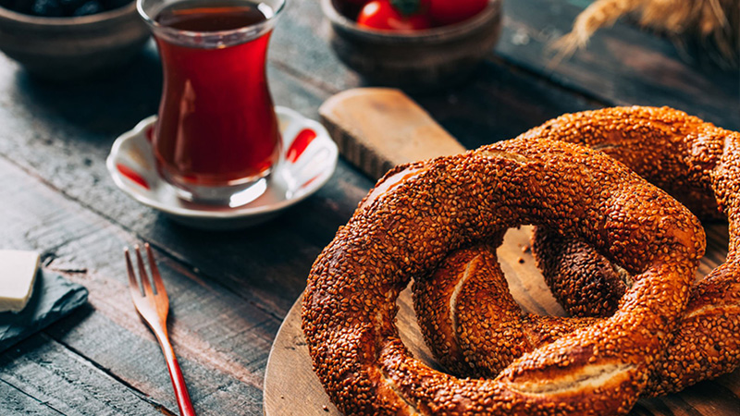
### Check: the surface at (254, 56) nearer than 1200mm to camera?
Options: No | Yes
Yes

### I'd like the distance from the camera to the white saucer.
Options: 531mm | 309mm
531mm

### How much distance separates the camera from the surface at (157, 337)?
Options: 1002mm | 500mm
500mm

### The surface at (129, 228) closer than the surface at (505, 177)?
Options: No | Yes
No

